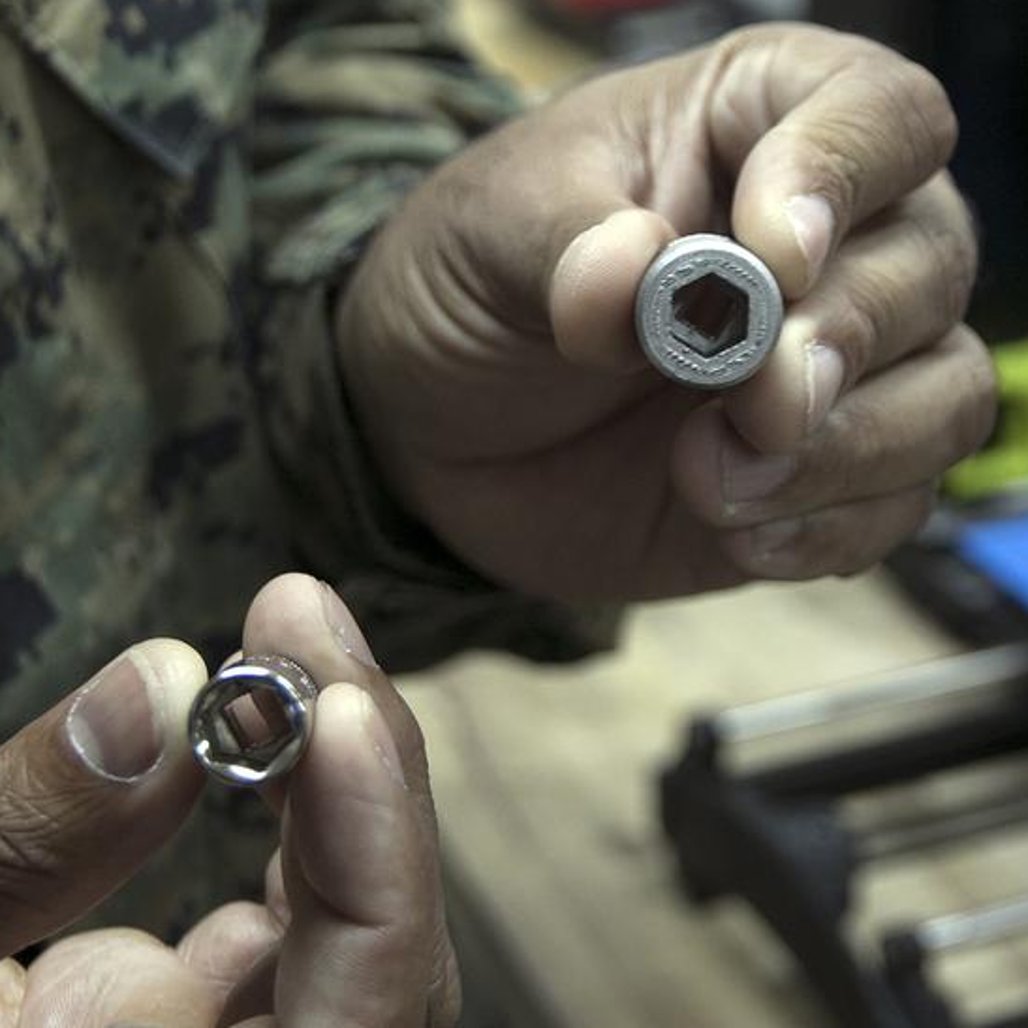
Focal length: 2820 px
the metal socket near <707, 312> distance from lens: 491 mm.
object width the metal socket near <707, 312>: 24 mm.
